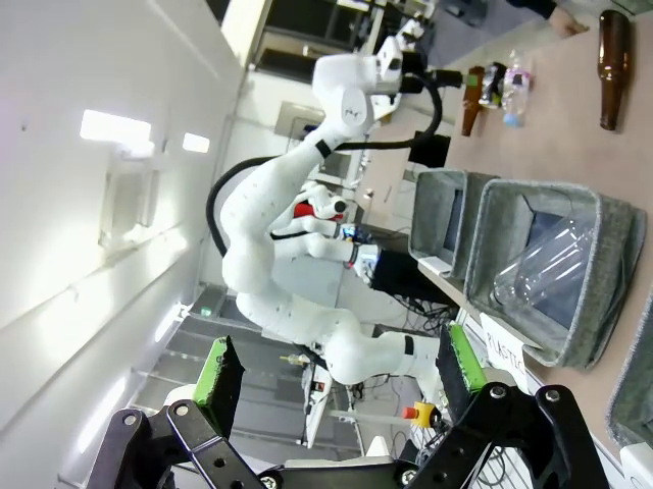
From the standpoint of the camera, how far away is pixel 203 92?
3.874 metres

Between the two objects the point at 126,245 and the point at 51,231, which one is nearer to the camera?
the point at 51,231

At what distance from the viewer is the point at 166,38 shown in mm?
2575

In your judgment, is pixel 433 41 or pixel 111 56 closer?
pixel 111 56

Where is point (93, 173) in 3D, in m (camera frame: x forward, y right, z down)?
(2.125, -1.569, -0.523)

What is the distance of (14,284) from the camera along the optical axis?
4.855ft

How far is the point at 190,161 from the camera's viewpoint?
13.278 ft

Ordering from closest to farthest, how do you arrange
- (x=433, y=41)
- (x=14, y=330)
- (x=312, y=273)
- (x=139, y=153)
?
(x=14, y=330) < (x=139, y=153) < (x=433, y=41) < (x=312, y=273)

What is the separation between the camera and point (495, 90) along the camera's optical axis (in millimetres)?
752

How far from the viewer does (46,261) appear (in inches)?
69.15

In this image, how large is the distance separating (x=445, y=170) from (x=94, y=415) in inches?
126.37

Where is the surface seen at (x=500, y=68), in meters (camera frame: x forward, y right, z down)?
(0.732, 0.405, -0.427)

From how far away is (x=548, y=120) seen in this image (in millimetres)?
582

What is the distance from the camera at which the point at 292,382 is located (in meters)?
4.020

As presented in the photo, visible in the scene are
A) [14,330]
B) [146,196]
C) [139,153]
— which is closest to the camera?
[14,330]

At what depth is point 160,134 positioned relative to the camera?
308.0cm

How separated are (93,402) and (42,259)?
1.455m

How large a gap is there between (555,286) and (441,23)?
4312mm

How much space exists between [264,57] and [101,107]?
3834 millimetres

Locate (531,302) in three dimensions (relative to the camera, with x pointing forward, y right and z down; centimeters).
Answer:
(55.3, 33.9, 8.4)

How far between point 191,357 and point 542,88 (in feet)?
13.836

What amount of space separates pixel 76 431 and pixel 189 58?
11.545ft

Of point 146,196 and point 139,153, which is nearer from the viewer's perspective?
point 139,153
